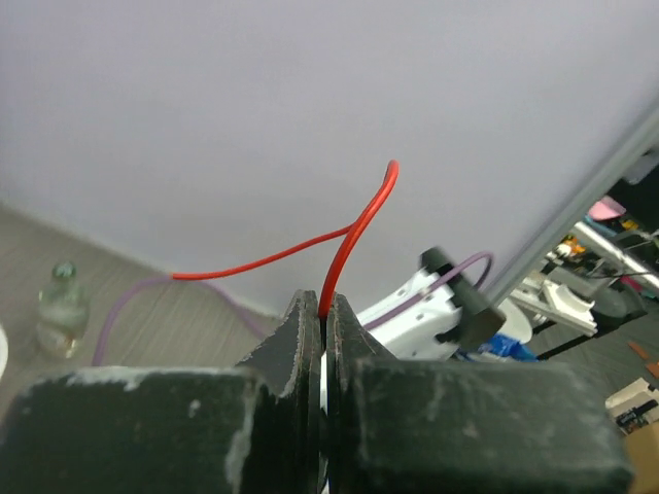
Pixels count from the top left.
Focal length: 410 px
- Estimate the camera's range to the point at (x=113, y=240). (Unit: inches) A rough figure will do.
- 33 in
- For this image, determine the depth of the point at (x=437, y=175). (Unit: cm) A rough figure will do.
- 68 cm
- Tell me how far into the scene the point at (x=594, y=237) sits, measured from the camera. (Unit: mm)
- 855 mm
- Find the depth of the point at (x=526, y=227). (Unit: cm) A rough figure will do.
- 71 cm
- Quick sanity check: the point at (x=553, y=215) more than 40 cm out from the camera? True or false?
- True
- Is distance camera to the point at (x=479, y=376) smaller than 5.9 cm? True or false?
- True
